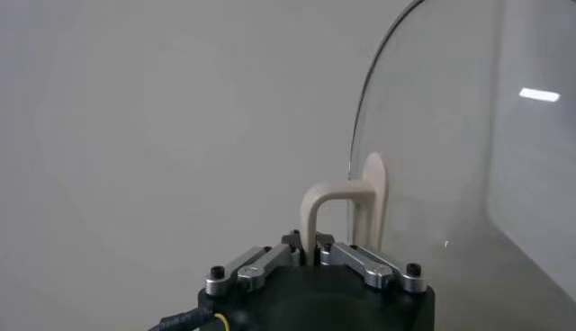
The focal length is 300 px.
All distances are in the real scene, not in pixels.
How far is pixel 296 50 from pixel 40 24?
0.513m

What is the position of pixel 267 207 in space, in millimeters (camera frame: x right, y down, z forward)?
(-52, 88, 668)

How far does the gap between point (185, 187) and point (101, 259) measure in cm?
32.6

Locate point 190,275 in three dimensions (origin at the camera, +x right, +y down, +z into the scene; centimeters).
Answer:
(-25.6, 27.4, 75.1)

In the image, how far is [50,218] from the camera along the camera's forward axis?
72.7 cm

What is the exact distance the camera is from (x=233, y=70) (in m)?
0.588

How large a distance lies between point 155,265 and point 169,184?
0.235 metres

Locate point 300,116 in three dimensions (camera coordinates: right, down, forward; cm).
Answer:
(1.9, -10.5, 60.4)

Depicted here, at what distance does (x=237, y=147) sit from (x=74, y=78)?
1.209 feet

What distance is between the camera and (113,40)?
58.3cm

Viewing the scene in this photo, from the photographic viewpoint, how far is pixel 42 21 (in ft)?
1.905

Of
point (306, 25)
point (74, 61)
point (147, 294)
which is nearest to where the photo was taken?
point (306, 25)

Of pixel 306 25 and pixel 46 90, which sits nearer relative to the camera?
pixel 306 25

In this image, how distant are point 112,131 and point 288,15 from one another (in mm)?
446

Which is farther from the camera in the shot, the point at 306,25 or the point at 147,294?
the point at 147,294

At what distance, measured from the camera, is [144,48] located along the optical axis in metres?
0.584

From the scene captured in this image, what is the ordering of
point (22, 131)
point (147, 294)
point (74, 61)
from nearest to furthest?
point (74, 61) → point (22, 131) → point (147, 294)

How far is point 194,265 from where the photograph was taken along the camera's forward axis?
2.431 ft

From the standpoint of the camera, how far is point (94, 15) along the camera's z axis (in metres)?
0.570

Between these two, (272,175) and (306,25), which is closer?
(306,25)

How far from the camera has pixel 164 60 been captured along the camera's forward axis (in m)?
0.589

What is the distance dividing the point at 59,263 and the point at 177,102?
0.556m

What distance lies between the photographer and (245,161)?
25.17 inches
